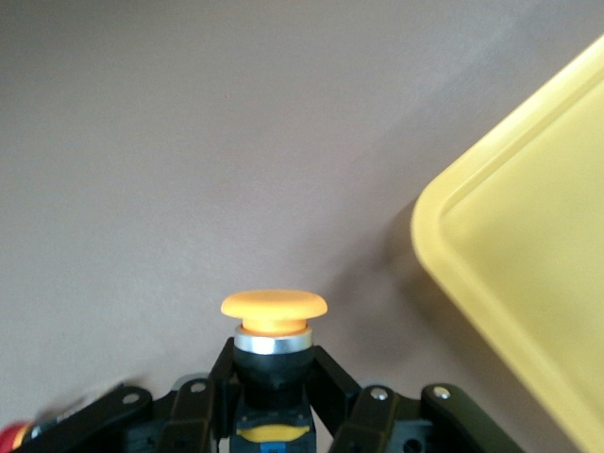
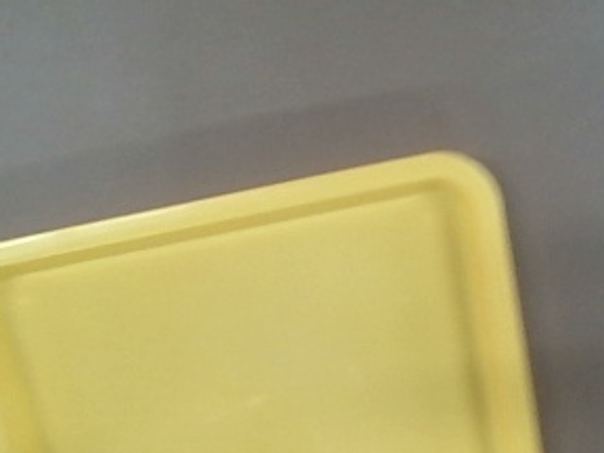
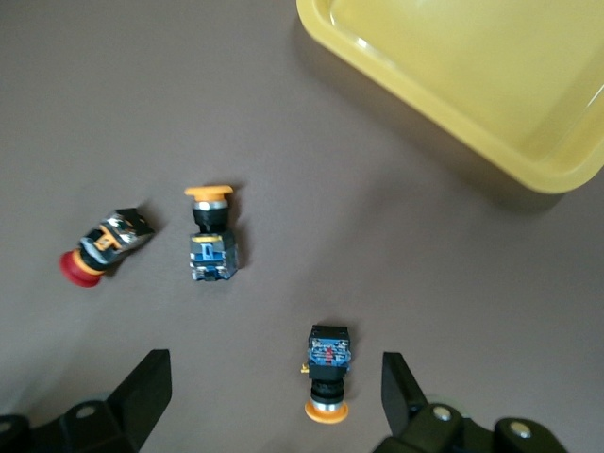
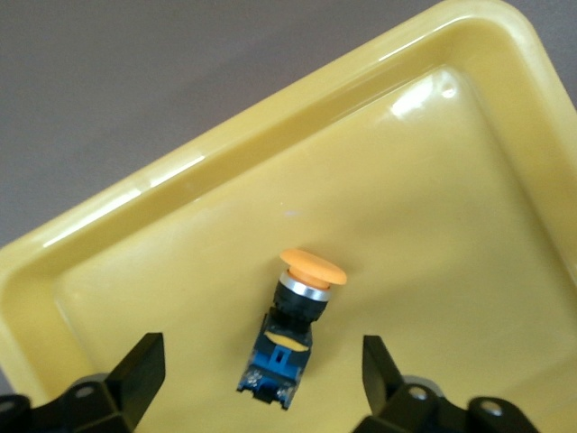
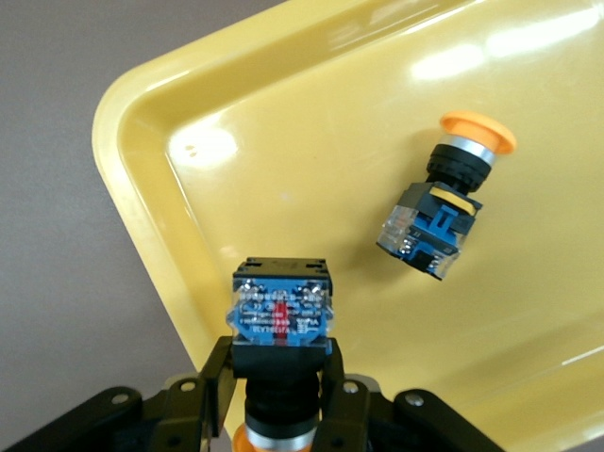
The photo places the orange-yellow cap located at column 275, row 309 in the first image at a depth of 12.4 cm.
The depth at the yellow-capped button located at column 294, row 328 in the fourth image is 17.9 cm.
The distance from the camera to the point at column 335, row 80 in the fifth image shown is 19.6 cm.
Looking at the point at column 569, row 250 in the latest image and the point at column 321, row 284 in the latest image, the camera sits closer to the point at column 321, row 284 in the latest image.
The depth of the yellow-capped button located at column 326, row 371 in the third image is 31.1 cm.
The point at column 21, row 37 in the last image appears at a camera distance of 19.3 cm.
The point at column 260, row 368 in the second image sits 50.6 cm from the camera.
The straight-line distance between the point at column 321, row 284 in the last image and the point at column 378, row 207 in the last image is 9.0 cm.
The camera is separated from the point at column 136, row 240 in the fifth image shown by 17.6 cm.
